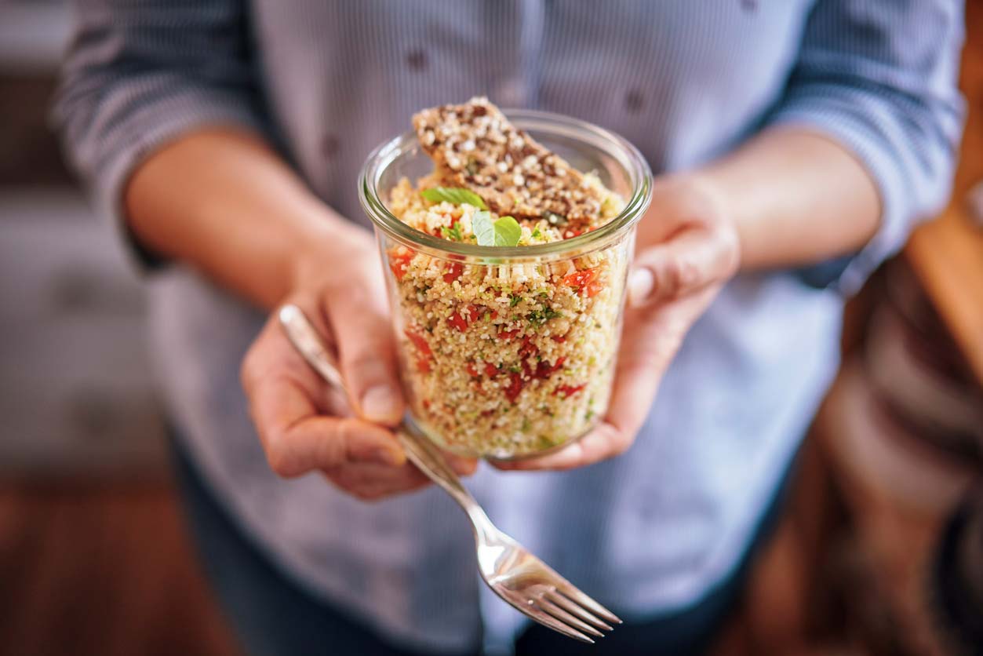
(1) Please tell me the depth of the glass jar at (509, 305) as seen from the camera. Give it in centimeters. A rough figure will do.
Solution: 40
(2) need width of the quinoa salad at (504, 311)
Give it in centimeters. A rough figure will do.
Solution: 8
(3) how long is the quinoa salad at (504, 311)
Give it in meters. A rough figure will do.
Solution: 0.12
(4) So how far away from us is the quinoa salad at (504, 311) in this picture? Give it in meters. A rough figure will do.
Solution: 0.40
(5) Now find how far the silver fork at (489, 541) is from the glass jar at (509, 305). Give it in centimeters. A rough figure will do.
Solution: 9
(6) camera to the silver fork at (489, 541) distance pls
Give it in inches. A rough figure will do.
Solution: 17
